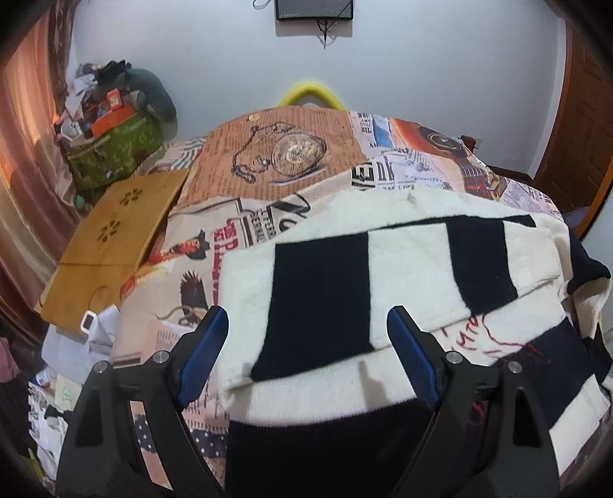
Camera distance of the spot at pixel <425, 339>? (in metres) Roughly 0.081 metres
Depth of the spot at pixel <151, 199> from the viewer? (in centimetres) Roughly 49.4 centimetres
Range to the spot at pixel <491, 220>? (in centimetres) Roughly 25.2 centimetres
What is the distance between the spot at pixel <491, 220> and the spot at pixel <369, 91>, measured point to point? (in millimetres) Roughly 1259 millimetres
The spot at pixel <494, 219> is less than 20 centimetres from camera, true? No
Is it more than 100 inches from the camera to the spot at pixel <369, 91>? No
